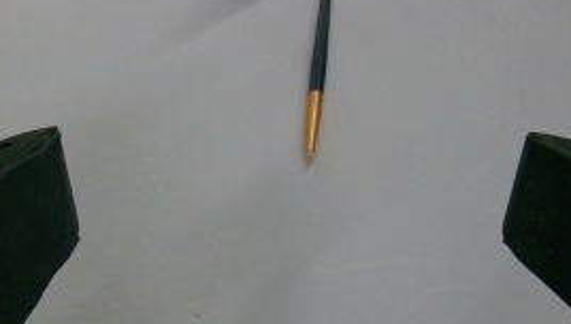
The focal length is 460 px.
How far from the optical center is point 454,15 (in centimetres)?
29.1

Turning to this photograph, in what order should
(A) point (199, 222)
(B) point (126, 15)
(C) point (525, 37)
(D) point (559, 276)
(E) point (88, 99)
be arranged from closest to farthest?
(D) point (559, 276) → (A) point (199, 222) → (E) point (88, 99) → (B) point (126, 15) → (C) point (525, 37)

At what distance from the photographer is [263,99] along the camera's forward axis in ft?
0.776

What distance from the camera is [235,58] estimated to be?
248 millimetres

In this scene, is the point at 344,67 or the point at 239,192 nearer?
the point at 239,192

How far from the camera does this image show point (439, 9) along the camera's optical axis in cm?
29.2

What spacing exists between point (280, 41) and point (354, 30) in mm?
45

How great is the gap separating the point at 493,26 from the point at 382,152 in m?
0.126

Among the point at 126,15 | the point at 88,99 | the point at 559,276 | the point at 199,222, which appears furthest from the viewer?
the point at 126,15

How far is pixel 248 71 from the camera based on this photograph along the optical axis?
9.63 inches

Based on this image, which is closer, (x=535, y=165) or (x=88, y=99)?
(x=535, y=165)

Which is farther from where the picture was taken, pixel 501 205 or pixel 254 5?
pixel 254 5

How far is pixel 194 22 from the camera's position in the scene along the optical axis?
10.12 inches

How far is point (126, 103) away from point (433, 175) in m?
0.153

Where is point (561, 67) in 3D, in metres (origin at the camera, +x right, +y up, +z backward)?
(0.161, 0.055, -0.281)

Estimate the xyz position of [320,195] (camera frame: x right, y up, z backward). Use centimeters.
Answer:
(1.6, -1.5, -21.3)

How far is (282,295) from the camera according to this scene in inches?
7.30

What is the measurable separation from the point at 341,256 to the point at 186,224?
0.223 feet

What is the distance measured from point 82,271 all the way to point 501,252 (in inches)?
7.16

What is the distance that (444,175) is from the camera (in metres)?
0.229

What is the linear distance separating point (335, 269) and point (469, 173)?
88 millimetres

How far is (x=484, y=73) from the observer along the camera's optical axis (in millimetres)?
269

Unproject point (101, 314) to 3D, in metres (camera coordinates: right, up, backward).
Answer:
(-0.071, -0.058, -0.171)
